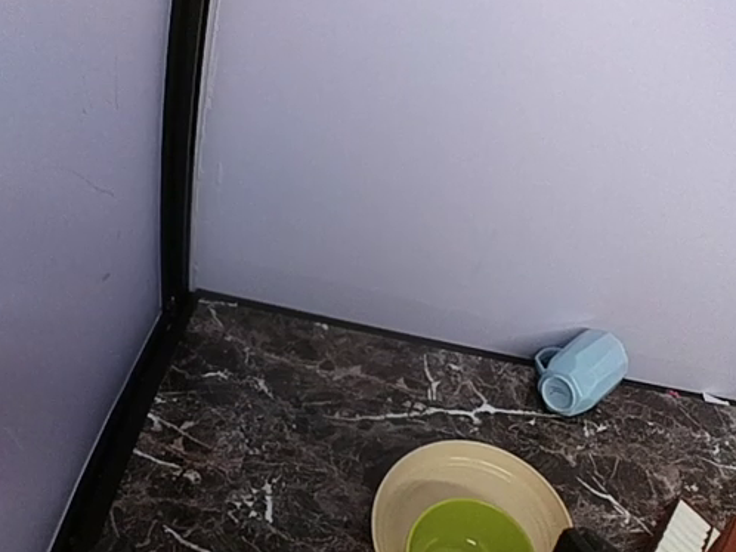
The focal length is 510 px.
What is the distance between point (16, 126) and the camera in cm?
23.5

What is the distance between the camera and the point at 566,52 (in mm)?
444

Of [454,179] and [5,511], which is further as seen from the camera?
[454,179]

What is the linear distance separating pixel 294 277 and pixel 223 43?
28.3cm

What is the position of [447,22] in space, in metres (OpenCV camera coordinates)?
(0.077, -0.240, 0.438)

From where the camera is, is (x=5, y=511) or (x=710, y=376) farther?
(x=710, y=376)

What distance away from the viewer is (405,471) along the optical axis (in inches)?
17.25

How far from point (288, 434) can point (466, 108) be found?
36.4 centimetres

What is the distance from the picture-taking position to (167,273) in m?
0.587

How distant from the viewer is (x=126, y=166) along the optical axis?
41.2 centimetres

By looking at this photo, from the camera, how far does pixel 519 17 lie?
42.9 centimetres

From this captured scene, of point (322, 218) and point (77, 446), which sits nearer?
point (77, 446)

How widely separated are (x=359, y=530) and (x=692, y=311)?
0.534 metres

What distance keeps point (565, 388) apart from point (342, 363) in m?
0.258

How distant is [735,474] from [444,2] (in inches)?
27.79

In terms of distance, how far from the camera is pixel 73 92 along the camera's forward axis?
0.287 metres

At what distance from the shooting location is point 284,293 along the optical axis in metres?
0.621

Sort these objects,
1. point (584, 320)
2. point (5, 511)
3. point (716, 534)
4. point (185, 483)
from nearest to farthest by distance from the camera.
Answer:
point (5, 511) → point (185, 483) → point (716, 534) → point (584, 320)

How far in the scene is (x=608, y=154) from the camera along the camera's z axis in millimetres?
501

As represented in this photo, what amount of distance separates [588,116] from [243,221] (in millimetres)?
398

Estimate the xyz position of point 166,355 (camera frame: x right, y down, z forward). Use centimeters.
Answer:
(-21.5, 8.4, 50.6)

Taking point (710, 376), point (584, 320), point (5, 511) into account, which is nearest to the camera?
point (5, 511)

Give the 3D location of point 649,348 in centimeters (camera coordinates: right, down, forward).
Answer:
(40.7, 9.9, 64.9)
